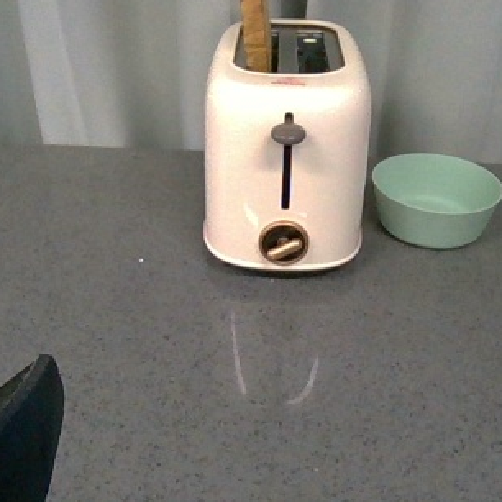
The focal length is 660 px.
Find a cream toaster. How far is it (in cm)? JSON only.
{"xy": [286, 130], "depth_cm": 45.2}
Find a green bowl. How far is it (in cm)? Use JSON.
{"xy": [443, 191], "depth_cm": 66.6}
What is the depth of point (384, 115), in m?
0.752
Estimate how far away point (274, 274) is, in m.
0.557
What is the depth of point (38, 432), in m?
0.091
